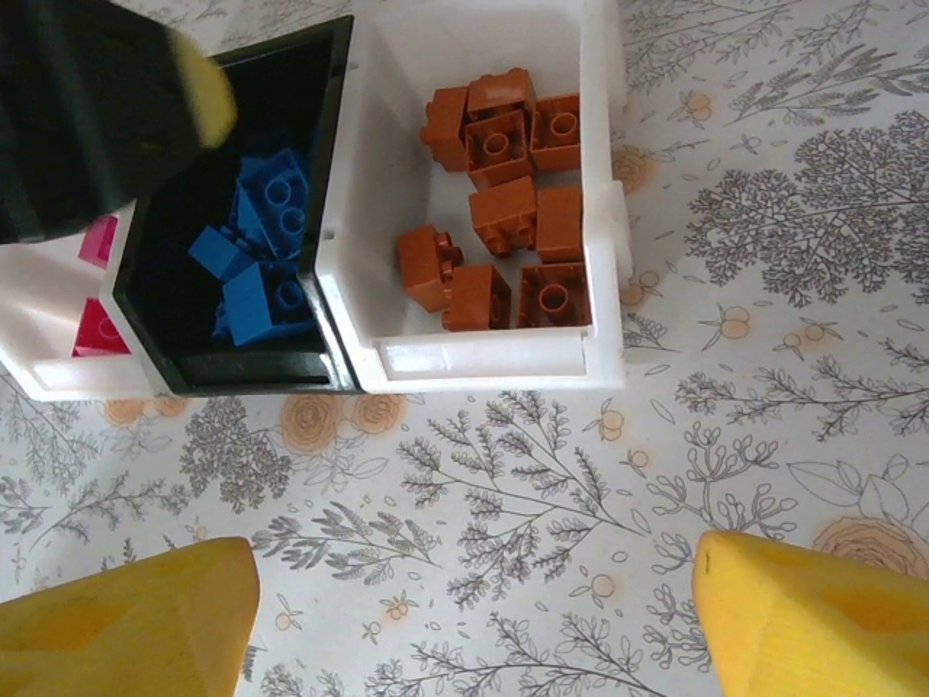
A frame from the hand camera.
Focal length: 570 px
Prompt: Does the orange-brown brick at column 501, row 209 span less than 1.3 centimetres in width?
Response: no

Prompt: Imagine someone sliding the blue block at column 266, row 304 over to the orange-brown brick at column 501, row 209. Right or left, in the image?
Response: right

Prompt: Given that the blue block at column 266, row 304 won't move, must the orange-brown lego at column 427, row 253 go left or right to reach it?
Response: left

